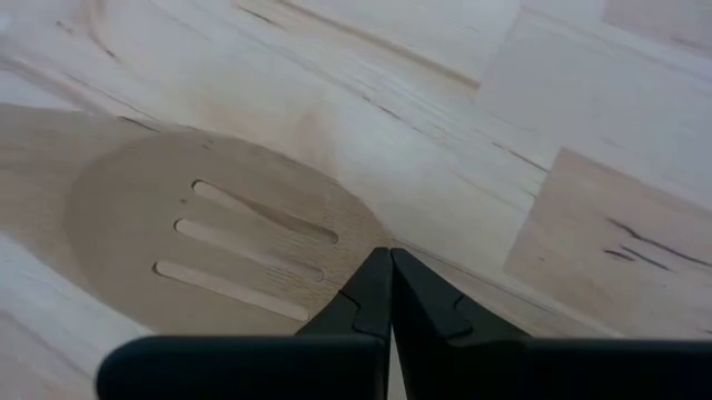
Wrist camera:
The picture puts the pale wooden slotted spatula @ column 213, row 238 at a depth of 12 centimeters.
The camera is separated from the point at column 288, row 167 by 12 centimeters.
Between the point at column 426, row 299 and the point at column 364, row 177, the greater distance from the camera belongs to the point at column 364, row 177.
